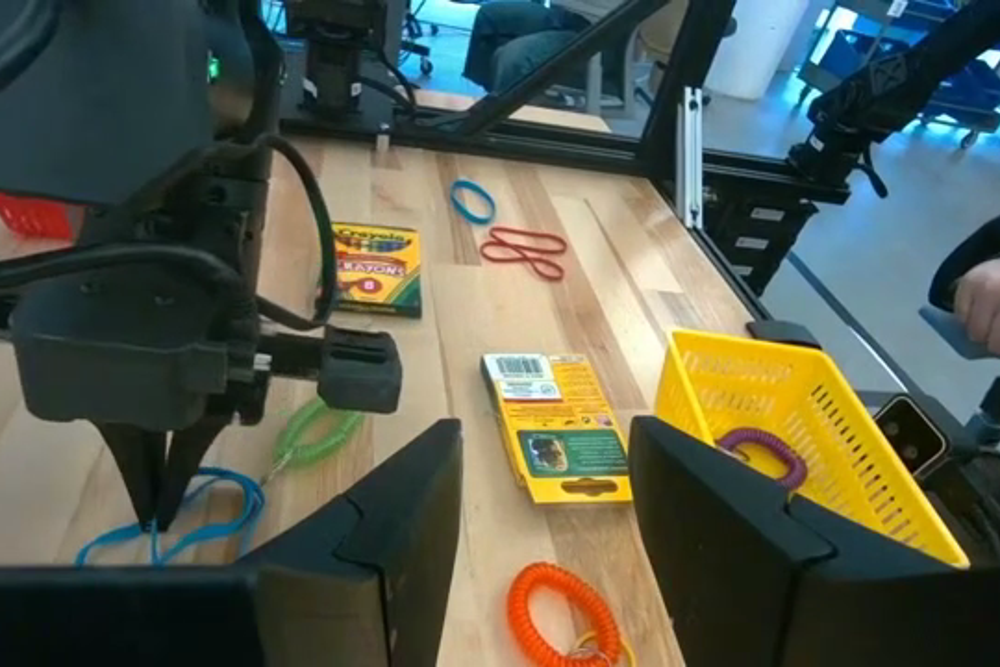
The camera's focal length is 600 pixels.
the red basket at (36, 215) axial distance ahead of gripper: 29.1 cm.
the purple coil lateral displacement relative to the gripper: 14.0 cm right.
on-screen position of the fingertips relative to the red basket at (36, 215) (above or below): Below.
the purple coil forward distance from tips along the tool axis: 23.6 cm.
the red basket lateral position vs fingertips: 31.1 cm left.
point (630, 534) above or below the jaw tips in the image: Below.
